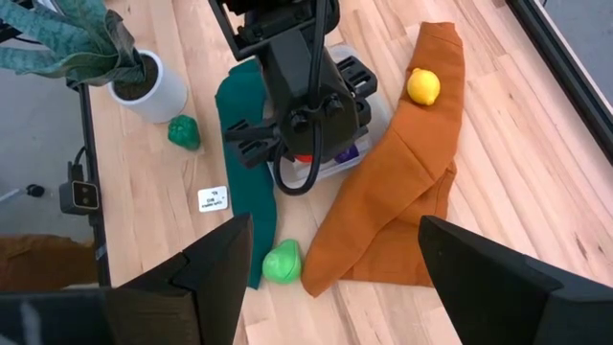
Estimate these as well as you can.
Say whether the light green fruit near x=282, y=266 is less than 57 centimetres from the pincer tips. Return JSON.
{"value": true}

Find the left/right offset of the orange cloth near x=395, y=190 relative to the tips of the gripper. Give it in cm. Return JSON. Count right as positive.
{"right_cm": 10.3}

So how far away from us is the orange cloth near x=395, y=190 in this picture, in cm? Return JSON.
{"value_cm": 38.9}

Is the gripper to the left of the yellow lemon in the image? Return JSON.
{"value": true}

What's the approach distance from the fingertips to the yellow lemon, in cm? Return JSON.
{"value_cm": 35.6}

